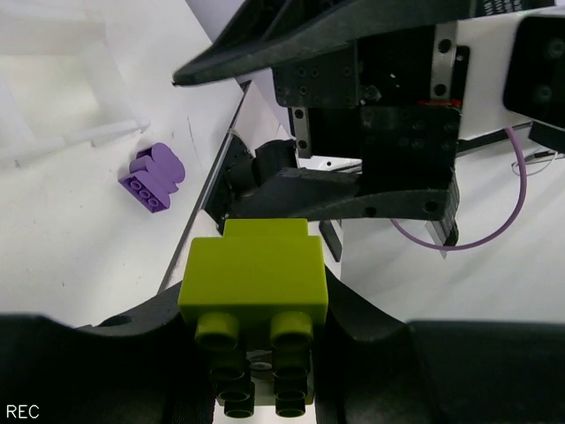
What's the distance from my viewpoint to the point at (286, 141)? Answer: It's 55.2 cm away.
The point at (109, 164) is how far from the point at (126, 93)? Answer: 8.9 cm
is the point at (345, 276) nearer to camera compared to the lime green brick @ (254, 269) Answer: Nope
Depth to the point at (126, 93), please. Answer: The point at (126, 93) sits about 41.4 cm away.
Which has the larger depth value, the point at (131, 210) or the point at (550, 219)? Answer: The point at (550, 219), I'd say.
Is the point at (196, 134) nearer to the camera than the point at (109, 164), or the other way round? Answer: The closer one is the point at (109, 164).
